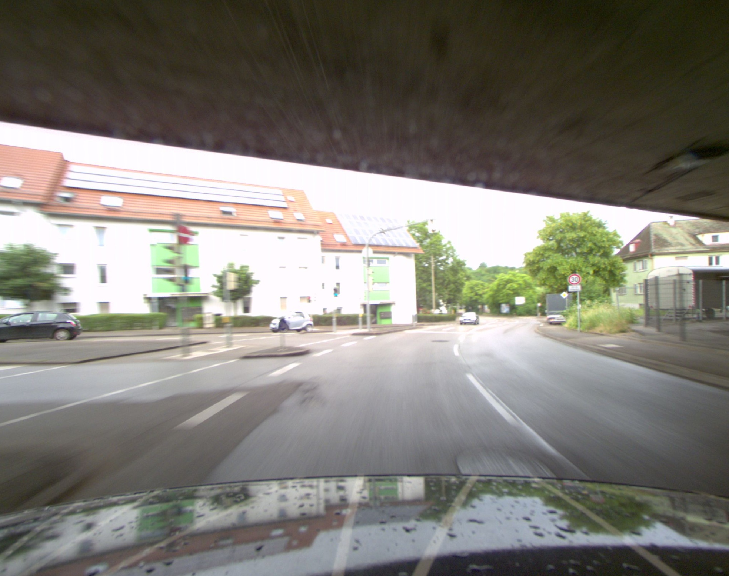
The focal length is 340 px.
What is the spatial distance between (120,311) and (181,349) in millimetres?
16699

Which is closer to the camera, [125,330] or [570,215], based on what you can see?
[125,330]

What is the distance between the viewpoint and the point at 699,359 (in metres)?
8.51

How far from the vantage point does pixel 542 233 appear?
4390 cm

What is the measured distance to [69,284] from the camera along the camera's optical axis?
76.8 ft

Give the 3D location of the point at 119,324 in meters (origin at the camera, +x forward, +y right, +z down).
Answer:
(21.85, -16.13, 2.45)

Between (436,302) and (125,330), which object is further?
(436,302)

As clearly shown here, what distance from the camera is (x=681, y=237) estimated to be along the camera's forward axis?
1646 inches

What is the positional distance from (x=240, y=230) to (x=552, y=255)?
35459 millimetres

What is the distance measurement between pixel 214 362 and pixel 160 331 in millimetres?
16059

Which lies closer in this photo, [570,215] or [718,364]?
[718,364]

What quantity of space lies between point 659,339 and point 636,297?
40057 mm

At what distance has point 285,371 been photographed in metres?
8.30

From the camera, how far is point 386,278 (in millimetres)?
39173

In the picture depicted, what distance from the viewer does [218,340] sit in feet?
53.1

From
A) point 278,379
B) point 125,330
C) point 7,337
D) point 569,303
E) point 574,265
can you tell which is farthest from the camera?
point 574,265

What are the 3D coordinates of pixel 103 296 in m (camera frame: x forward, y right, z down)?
(24.31, -18.99, 0.66)

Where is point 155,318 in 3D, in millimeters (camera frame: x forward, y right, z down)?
(22899, -14396, 2111)

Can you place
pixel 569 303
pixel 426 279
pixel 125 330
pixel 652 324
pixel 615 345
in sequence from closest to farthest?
pixel 615 345 → pixel 652 324 → pixel 125 330 → pixel 569 303 → pixel 426 279

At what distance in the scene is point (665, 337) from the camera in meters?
12.2

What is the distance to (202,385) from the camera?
22.5 feet

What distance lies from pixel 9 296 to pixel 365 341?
2227 cm

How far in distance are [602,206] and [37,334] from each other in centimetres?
2575
